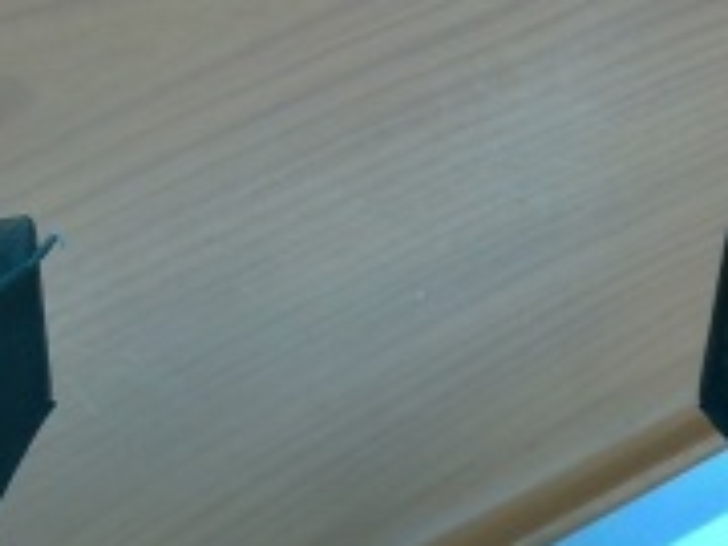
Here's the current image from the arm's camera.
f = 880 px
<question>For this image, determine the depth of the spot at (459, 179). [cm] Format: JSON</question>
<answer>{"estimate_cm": 17.3}</answer>
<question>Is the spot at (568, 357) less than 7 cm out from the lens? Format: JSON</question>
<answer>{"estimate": false}</answer>
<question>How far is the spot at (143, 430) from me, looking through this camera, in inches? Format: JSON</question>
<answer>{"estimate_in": 5.7}</answer>
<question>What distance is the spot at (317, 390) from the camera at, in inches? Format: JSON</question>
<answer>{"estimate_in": 6.0}</answer>
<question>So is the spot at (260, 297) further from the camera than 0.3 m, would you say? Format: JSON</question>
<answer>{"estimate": false}</answer>
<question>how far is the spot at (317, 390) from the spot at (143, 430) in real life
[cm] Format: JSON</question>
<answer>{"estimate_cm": 3.0}</answer>
